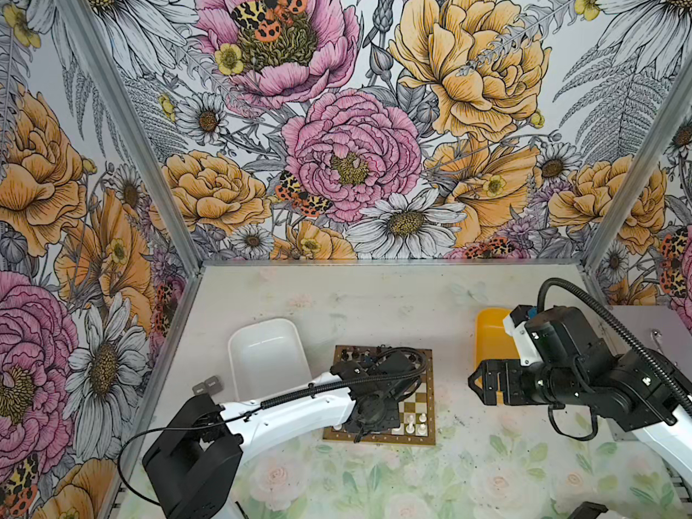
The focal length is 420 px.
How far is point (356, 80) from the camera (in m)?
0.89
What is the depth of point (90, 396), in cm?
82.5
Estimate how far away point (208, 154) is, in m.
1.02
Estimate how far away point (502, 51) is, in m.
0.86
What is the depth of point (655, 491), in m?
0.83
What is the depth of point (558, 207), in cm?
115.1
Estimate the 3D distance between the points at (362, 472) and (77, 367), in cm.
58.4
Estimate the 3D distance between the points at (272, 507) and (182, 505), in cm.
41.9
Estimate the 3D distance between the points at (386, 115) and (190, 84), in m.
0.43
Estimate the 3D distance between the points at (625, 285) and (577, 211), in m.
0.24
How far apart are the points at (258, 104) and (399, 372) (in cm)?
68.5
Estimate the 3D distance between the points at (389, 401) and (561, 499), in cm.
40.2
